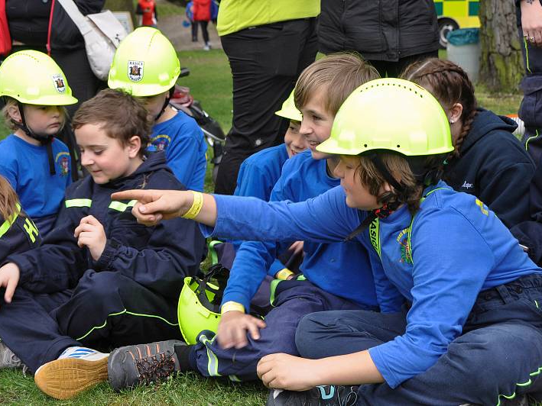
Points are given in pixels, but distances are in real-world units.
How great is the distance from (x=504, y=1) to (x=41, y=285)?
8.73m

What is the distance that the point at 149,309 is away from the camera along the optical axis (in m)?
3.58

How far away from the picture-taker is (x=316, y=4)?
4962mm

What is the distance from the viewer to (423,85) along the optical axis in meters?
3.50

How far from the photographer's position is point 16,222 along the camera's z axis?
3.69 metres

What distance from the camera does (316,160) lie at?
3539 mm

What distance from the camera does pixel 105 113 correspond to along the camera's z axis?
3866 millimetres

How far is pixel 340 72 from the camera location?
11.3ft

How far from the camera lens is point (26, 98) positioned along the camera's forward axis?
4702mm

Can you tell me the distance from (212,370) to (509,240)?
1252mm

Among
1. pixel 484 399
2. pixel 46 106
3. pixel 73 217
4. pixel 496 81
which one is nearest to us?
pixel 484 399

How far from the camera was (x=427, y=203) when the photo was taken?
8.97 feet

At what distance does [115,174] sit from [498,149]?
178 cm

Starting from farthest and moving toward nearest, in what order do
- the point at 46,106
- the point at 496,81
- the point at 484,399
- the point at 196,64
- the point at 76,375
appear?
the point at 196,64 > the point at 496,81 > the point at 46,106 > the point at 76,375 > the point at 484,399

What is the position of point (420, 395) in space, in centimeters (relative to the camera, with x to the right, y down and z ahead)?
(49, 63, 262)

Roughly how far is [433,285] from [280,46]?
264cm

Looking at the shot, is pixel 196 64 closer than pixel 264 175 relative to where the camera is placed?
No

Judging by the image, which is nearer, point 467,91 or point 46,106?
point 467,91

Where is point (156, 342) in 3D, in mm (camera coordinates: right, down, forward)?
(-505, 614, 3525)

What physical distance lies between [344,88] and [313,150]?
0.30 metres

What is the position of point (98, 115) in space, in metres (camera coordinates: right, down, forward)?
(-0.83, -0.42, 3.85)

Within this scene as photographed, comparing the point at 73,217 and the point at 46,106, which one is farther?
the point at 46,106

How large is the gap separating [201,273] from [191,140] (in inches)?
41.5
